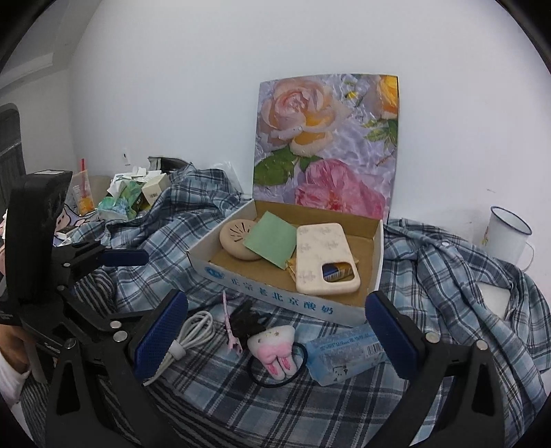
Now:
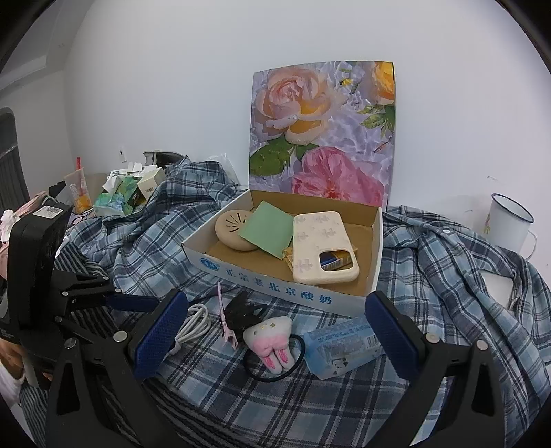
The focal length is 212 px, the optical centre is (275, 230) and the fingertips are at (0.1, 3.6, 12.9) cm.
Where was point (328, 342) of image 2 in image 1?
[329, 350]
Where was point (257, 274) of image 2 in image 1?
[261, 284]
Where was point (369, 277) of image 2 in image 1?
[369, 288]
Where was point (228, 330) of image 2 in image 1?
[233, 337]
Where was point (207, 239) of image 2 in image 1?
[212, 248]
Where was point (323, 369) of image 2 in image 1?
[325, 376]
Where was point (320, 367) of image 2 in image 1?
[321, 374]
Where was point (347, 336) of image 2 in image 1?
[348, 345]
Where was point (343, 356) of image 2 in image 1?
[343, 363]
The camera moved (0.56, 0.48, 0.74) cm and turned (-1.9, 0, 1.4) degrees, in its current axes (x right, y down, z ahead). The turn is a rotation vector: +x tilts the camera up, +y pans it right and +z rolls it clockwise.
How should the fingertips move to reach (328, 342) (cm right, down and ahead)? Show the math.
Match in image 1: (329, 350)
Lens distortion: too large to triangulate
Depth by eye ~ 14.8 cm
Right of the camera ~ 4.2 cm
Down from the camera ~ 8.9 cm
From the fingertips = (right, down, depth) - fingertips = (4.2, 8.9, 14.8) - (0.1, 3.6, 12.9) = (4.1, 5.3, 1.9) cm
Is that point where the fingertips would close? no
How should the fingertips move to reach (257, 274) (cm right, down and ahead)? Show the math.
Match in image 1: (261, 284)
Lens distortion: small
Corrected for the turn = (261, 284) rotated by (1.9, 0, -1.4) degrees = (262, 277)
Parallax in x = 262 - 257 = 5 px, too small to triangulate
Depth by eye ~ 21.4 cm
Right of the camera = (x - centre x) * depth / focal length = (257 - 275) * 21.4 / 212 = -1.8 cm
Down from the camera = (y - centre y) * depth / focal length = (274 - 230) * 21.4 / 212 = 4.4 cm
From the fingertips = (right, down, depth) - fingertips = (-1.8, 4.4, 21.4) - (0.1, 3.6, 12.9) = (-1.9, 0.8, 8.5) cm
Is that point where the fingertips would close? no
